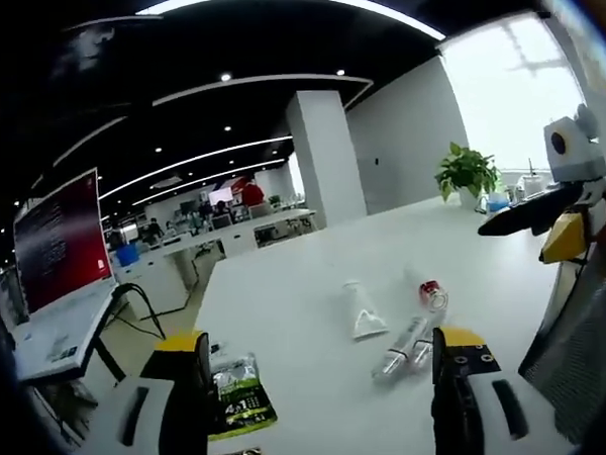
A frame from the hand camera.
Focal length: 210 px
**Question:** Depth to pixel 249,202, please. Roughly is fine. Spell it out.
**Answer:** four hundred twenty-four centimetres

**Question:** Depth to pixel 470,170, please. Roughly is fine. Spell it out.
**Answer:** eighty-two centimetres

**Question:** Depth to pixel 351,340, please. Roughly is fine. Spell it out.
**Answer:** twenty-nine centimetres

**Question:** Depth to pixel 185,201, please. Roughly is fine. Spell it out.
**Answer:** five hundred ten centimetres

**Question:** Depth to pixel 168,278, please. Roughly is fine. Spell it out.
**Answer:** two hundred twenty-three centimetres

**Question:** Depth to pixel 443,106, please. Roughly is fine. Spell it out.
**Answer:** one hundred ninety-one centimetres

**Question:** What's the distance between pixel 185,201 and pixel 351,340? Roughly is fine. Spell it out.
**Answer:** five hundred eighty-eight centimetres

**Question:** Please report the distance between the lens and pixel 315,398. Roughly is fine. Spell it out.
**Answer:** nineteen centimetres

